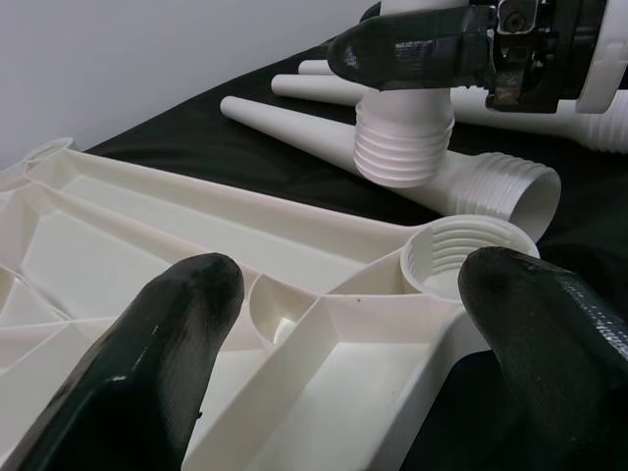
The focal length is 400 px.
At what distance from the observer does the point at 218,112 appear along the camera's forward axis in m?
0.536

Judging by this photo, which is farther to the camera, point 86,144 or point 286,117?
point 86,144

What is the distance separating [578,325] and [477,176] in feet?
0.467

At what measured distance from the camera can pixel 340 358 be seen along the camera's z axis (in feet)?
0.508

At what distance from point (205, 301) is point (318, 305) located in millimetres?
78

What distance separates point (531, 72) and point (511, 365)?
0.101 m

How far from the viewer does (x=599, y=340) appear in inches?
2.37

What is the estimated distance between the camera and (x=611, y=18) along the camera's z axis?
0.119 meters

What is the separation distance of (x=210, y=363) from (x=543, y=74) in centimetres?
13.6

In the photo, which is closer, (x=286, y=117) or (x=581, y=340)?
(x=581, y=340)

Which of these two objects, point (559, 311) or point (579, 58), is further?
point (579, 58)

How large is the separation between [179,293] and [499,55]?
12.4cm

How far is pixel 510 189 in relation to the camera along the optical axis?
18.0 centimetres

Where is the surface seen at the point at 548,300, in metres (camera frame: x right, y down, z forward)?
(0.041, 0.012, 0.070)

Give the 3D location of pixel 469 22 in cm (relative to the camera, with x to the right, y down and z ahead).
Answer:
(4.9, -6.8, 12.7)

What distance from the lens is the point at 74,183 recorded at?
1.497 feet

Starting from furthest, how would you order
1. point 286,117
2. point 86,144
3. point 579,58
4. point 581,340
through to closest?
point 86,144
point 286,117
point 579,58
point 581,340

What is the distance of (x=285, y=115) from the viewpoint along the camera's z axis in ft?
1.110

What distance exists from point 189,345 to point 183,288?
1.1 cm

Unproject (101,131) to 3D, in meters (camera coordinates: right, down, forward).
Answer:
(-0.266, -0.127, 0.490)

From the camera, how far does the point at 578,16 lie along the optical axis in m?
0.121

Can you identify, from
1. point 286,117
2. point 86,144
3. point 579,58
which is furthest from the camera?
point 86,144

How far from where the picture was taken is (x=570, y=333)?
0.209 feet
